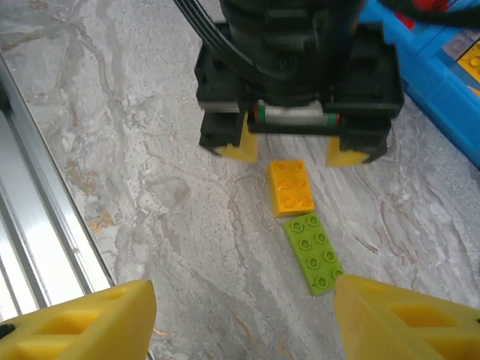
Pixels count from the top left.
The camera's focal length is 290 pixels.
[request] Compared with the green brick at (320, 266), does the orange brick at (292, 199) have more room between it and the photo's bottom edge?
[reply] yes
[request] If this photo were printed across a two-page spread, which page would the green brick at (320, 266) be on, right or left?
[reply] right
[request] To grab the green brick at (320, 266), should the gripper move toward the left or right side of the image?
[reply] right
